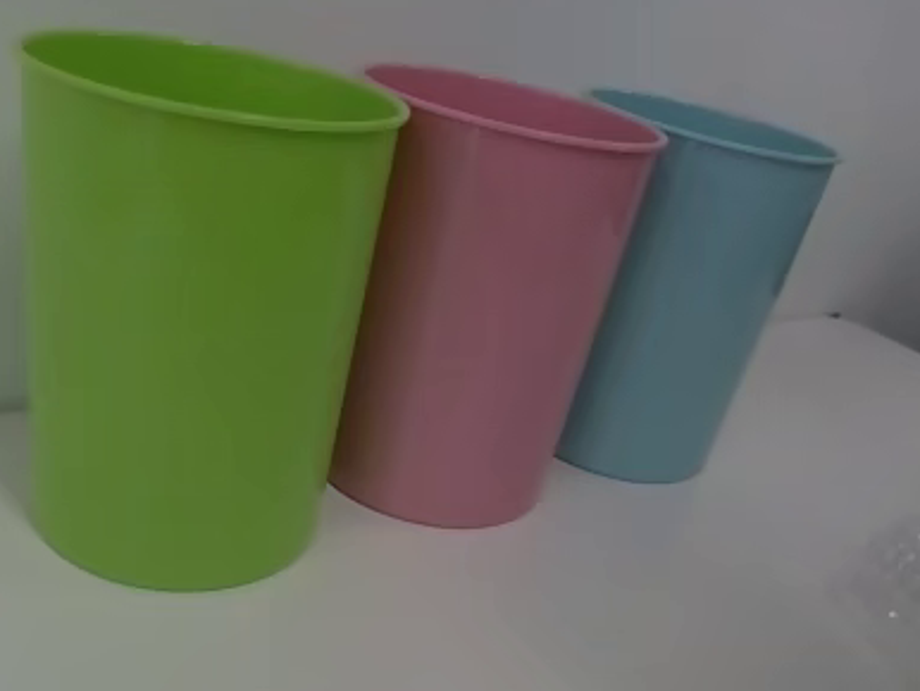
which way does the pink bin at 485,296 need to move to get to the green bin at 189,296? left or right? left
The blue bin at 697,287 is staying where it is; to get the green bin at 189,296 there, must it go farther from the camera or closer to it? farther
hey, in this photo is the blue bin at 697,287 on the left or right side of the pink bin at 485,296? right
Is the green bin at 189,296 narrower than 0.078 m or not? no
